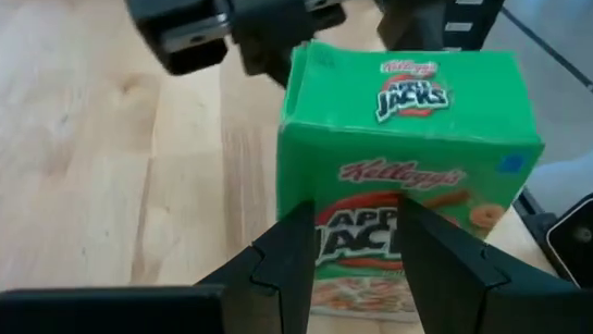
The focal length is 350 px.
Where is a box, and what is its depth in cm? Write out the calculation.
Position in the image: (407, 123)
Endpoints: (278, 176), (518, 190)
Size in pixels = √((518 - 278)² + (190 - 176)²) = 240 px
True size ≈ 6.8 cm
Depth = focal length · true size / size in pixels = 350 · 6.8 / 240 = 9.9 cm
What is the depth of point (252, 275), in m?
0.06
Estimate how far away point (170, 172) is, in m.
0.22
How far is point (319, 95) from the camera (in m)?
0.10
